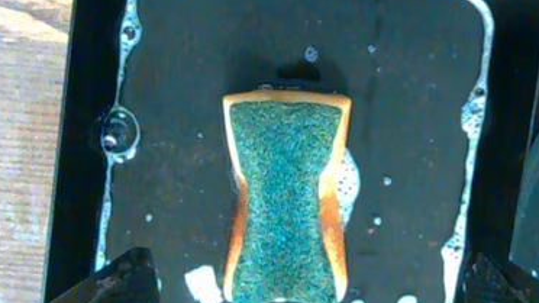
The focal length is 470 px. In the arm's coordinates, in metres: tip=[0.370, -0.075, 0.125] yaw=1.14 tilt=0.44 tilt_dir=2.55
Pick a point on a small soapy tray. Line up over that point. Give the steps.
Small soapy tray: at (77, 108)
Where the gripper would land: (292, 184)
Offset right in the image: about -0.086 m
Offset up in the image: about 0.031 m
Image right, in the arm's axes = (cos(yaw), sin(yaw)) = (cos(1.14), sin(1.14)) = (0.418, 0.909)
Image up, in the arm's axes = (-sin(yaw), cos(yaw)) = (-0.909, 0.418)
Move = offset right * image right + offset up * image up = -0.086 * (0.418, 0.909) + 0.031 * (-0.909, 0.418) = (-0.064, -0.065) m
Target = tip + move = (0.370, -0.075) + (-0.064, -0.065) = (0.306, -0.140) m
Length of the move = sqrt((-0.064)^2 + (-0.065)^2) = 0.091 m
Already lined up (within 0.02 m)? 0.091 >= 0.02, so no
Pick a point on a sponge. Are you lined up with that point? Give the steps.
Sponge: at (287, 199)
Where the gripper would land: (292, 184)
Offset right in the image: about -0.002 m
Offset up in the image: about -0.005 m
Image right, in the arm's axes = (cos(yaw), sin(yaw)) = (cos(1.14), sin(1.14)) = (0.418, 0.909)
Image up, in the arm's axes = (-sin(yaw), cos(yaw)) = (-0.909, 0.418)
Move = offset right * image right + offset up * image up = -0.002 * (0.418, 0.909) + (-0.005) * (-0.909, 0.418) = (0.004, -0.004) m
Target = tip + move = (0.370, -0.075) + (0.004, -0.004) = (0.374, -0.079) m
Length of the move = sqrt(0.004^2 + (-0.004)^2) = 0.006 m
Lined up (within 0.02 m)? 0.006 < 0.02, so yes
